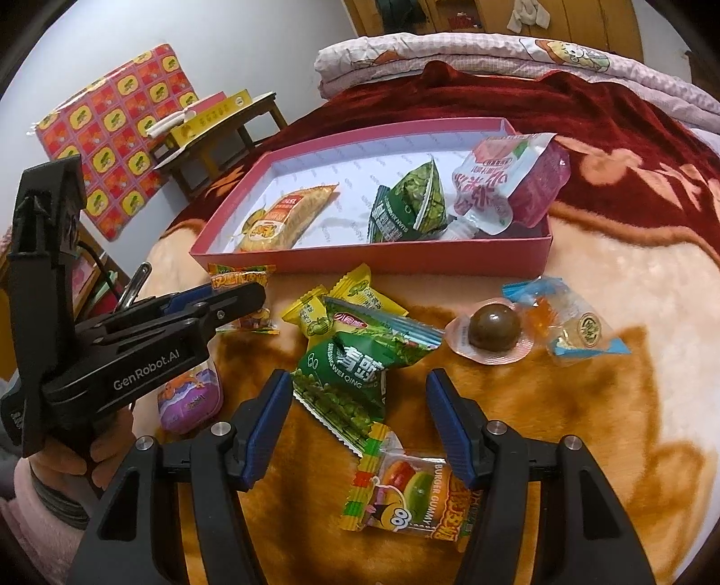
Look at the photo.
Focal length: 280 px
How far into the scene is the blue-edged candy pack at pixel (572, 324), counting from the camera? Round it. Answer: Approx. 9 centimetres
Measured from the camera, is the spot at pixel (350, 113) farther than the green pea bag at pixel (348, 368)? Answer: Yes
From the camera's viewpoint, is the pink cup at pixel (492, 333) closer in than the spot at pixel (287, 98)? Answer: Yes
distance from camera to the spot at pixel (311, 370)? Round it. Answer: Approx. 12 centimetres
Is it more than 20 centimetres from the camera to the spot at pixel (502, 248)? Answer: No
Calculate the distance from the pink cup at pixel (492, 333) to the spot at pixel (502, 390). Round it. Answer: Approx. 3 centimetres
